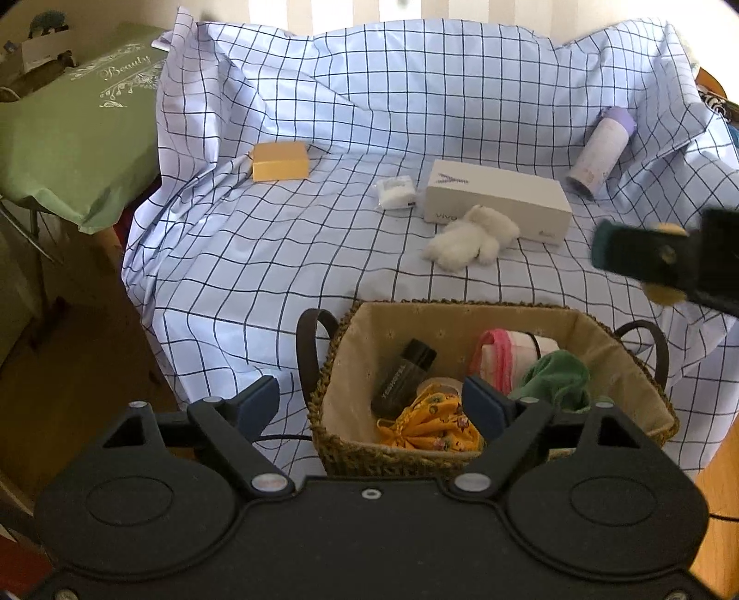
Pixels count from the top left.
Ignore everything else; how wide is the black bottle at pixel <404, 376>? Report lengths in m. approx. 0.026 m
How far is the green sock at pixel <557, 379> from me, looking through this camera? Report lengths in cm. approx. 19.2 cm
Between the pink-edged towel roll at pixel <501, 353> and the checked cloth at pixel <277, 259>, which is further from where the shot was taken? the checked cloth
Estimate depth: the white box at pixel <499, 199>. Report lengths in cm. approx. 35.1 cm
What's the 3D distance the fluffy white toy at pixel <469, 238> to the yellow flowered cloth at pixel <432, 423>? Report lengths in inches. approx. 7.4 in
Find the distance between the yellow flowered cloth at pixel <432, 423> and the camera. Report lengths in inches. approx. 8.4 in
